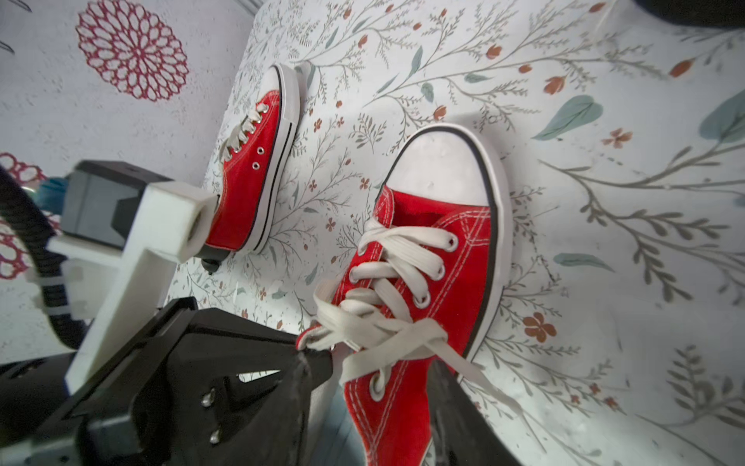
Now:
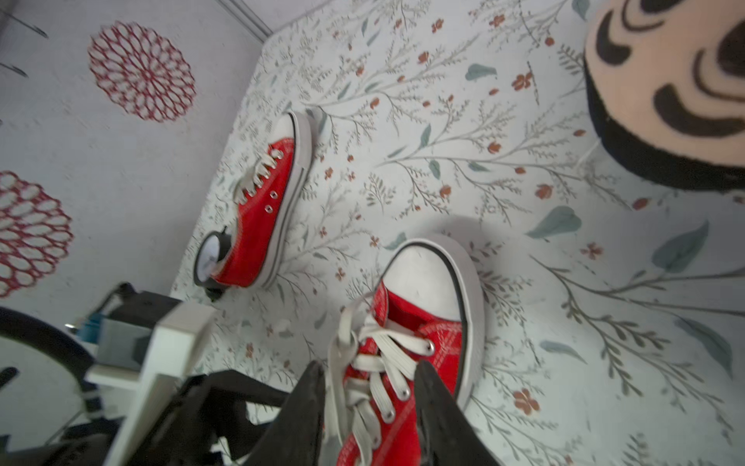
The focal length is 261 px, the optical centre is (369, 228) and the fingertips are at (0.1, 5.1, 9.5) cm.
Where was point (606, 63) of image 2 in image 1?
out of view
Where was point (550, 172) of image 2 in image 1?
[561, 62]
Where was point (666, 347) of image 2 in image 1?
[723, 234]
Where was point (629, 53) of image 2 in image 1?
out of view
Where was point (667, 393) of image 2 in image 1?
[726, 291]
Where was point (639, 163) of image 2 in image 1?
[684, 9]
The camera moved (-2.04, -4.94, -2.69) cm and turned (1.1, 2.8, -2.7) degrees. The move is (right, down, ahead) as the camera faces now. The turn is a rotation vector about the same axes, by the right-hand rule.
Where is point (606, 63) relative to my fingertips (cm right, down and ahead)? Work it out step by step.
In image 1: out of view, so can't triangulate
Estimated depth ~ 13.7 cm
Right of the camera ~ 12.5 cm
Down from the camera ~ -8.1 cm
From the fingertips = (right, down, depth) - fingertips = (12.5, -8.1, 13.7) - (0.1, 5.1, 9.5) = (12.4, -13.2, 4.2) cm
Between the fingers? no
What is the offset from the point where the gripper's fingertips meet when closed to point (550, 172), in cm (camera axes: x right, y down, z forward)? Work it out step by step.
In image 1: (561, 62)
Lens distortion: small
With the camera's turn undone = (561, 62) rotated by (-1.1, -2.8, 2.7) degrees = (547, 83)
Disparity in y = 83 - 172 = -89 px
Pixels from centre = 83 - 228 = -145 px
Depth = (focal length * move down - pixels from centre * move ahead) / disparity = (261 * (-4.94) - (-145) * (-2.69)) / (-89) = (-1289.34 - 390.05) / (-89) = -1679.39 / (-89) = 18.9 cm
Right of the camera ~ 13.1 cm
Down from the camera ~ -3.7 cm
From the fingertips = (right, down, depth) - fingertips = (13.1, -3.7, 18.9) - (0.1, 5.1, 9.5) = (13.0, -8.8, 9.4) cm
Between the fingers? no
